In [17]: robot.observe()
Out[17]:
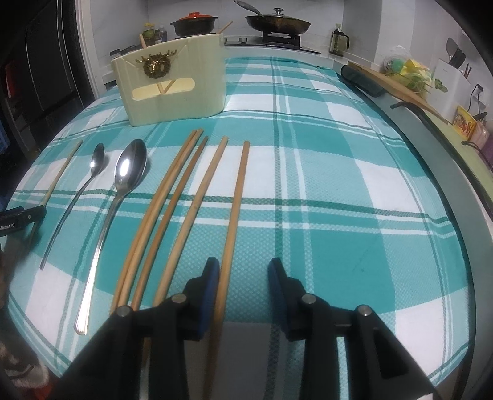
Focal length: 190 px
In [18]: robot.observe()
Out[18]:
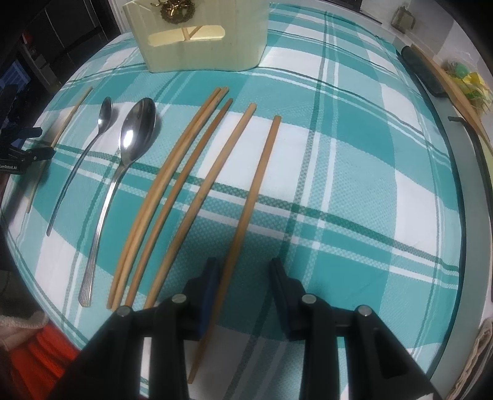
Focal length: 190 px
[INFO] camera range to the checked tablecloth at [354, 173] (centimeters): 14.4
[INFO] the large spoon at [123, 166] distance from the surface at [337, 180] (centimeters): 19.0
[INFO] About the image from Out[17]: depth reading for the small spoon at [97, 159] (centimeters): 18.4
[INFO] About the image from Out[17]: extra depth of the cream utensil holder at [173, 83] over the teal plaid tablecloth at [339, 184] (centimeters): 2.8
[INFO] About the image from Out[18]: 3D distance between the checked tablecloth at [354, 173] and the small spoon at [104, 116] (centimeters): 26.9
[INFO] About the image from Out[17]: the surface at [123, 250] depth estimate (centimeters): 13.1
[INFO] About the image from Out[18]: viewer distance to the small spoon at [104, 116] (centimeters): 15.3
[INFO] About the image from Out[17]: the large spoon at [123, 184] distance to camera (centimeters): 16.3
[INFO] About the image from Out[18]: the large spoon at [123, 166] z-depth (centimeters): 14.7
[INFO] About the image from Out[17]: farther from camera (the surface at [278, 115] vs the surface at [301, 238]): surface at [278, 115]
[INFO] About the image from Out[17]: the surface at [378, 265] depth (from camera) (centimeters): 12.1
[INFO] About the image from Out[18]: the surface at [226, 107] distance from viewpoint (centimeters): 16.3
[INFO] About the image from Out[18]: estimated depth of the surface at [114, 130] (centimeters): 16.1
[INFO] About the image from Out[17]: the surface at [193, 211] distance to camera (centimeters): 15.1
